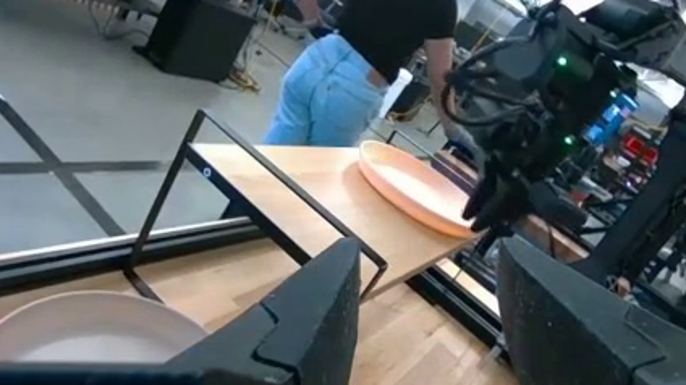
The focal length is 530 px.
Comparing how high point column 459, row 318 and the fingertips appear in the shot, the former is lower.
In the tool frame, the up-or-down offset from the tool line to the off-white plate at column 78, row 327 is 19.4 centimeters down.
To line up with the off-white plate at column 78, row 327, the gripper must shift left.
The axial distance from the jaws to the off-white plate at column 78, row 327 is 23.8 centimeters.
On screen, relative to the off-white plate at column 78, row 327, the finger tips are higher.
